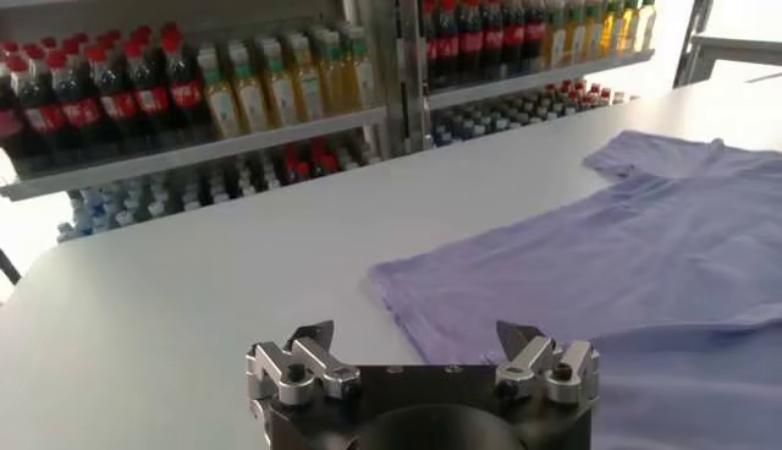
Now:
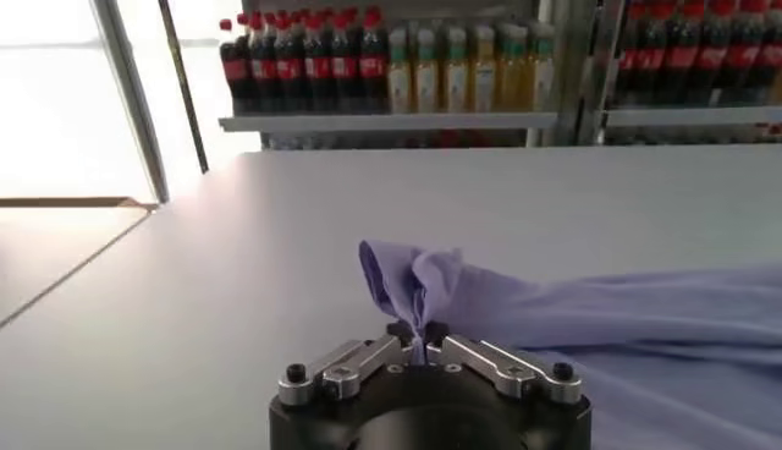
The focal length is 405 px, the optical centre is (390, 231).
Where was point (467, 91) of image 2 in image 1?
[296, 101]
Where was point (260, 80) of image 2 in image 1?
[46, 131]
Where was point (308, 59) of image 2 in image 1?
[105, 98]
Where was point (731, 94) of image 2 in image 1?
[514, 67]
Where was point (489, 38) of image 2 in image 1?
[304, 47]
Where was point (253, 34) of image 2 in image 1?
[16, 78]
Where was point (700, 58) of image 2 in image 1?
[486, 40]
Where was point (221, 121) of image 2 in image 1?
[5, 191]
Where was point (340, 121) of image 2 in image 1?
[166, 159]
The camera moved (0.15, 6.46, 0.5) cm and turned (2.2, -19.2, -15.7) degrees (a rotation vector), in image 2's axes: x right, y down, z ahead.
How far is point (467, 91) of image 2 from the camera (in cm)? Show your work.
Same point in image 1: (296, 101)
Lens distortion: small
With the camera's turn undone = (296, 101) rotated by (-2.2, 19.2, 15.7) degrees = (468, 117)
Parallax in y = 117 − 91 = 26 px
Pixels from centre = 117 − 231 = -114 px
Depth = (focal length × move down − pixels from centre × move ahead) / parallax = (405 × 6.46 − (-114) × 0.5) / 26 = (2616.3 − (-57)) / 26 = 2673.3 / 26 = 102.8 cm
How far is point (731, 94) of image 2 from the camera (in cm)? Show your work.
Same point in image 1: (514, 67)
Lens distortion: small
With the camera's turn undone = (514, 67) rotated by (-2.2, 19.2, 15.7) degrees = (731, 121)
Parallax in y = 121 − 94 = 27 px
Pixels from centre = 121 − 231 = -110 px
Depth = (focal length × move down − pixels from centre × move ahead) / parallax = (405 × 6.46 − (-110) × 0.5) / 27 = (2616.3 − (-55)) / 27 = 2671.3 / 27 = 98.9 cm
